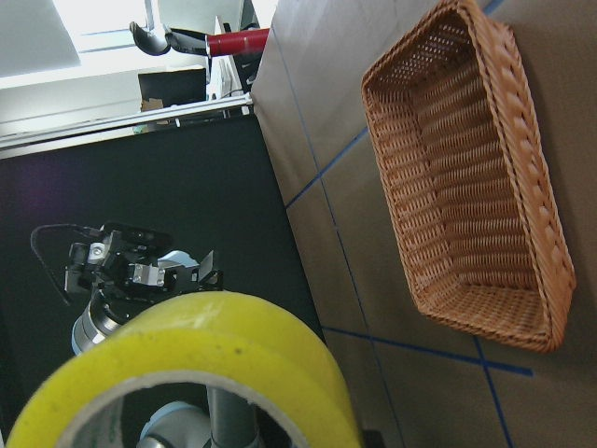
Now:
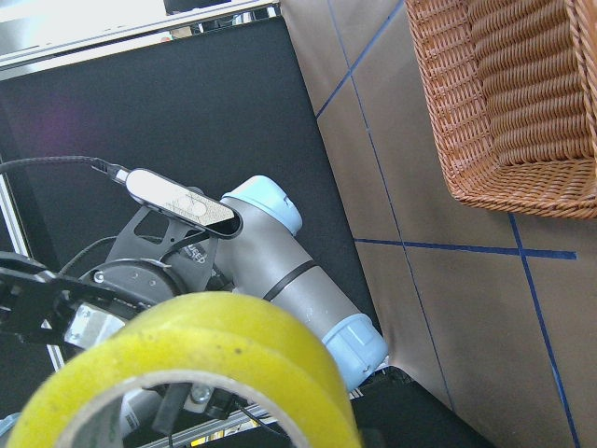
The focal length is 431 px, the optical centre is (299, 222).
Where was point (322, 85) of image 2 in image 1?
[292, 180]
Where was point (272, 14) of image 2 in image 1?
[246, 112]
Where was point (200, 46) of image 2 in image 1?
[176, 138]
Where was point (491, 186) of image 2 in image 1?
[453, 303]
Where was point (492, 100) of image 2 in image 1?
[451, 226]
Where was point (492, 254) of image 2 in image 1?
[456, 360]
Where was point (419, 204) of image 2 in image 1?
[386, 304]
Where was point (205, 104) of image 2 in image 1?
[178, 192]
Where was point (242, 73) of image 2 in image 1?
[216, 164]
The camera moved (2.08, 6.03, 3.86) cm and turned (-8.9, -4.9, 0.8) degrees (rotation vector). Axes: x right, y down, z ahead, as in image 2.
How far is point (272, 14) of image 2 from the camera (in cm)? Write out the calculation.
Match in image 1: (246, 112)
Lens distortion: small
Without the rotation = (246, 112) rotated by (8.9, 4.9, -0.8) degrees = (279, 39)
Shift in y = 39 - 14 = 25 px
Pixels from centre = 39 - 222 = -183 px
Depth = (focal length · move down - pixels from centre · move ahead) / shift = (431 · 6.03 - (-183) · 3.86) / 25 = (2598.93 - (-706.38)) / 25 = 3305.31 / 25 = 132.2 cm
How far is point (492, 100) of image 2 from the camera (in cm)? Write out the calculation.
Match in image 1: (451, 226)
Lens distortion: small
Without the rotation = (451, 226) rotated by (8.9, 4.9, -0.8) degrees = (495, 155)
Shift in y = 155 - 100 = 55 px
Pixels from centre = 155 - 222 = -67 px
Depth = (focal length · move down - pixels from centre · move ahead) / shift = (431 · 6.03 - (-67) · 3.86) / 55 = (2598.93 - (-258.62)) / 55 = 2857.55 / 55 = 52.0 cm
